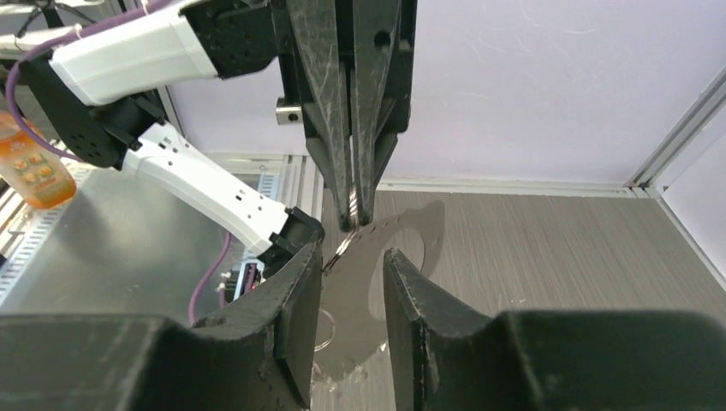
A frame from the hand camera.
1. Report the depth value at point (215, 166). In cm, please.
47 centimetres
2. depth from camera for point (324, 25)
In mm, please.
157 millimetres
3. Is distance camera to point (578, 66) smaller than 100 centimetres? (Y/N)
Y
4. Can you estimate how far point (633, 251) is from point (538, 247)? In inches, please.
7 inches
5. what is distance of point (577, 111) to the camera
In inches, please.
28 inches
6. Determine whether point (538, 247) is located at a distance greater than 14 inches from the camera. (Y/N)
Y
